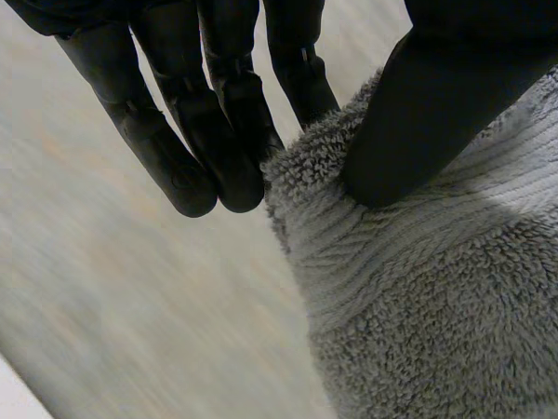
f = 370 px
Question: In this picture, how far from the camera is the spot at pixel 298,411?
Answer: roughly 501 mm

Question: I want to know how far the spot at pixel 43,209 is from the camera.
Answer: roughly 489 mm

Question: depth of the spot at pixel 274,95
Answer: roughly 532 mm

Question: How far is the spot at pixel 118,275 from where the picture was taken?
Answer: roughly 493 mm

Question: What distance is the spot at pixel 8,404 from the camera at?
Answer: roughly 458 mm

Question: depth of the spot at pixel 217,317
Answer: roughly 499 mm

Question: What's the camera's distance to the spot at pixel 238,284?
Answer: roughly 504 mm

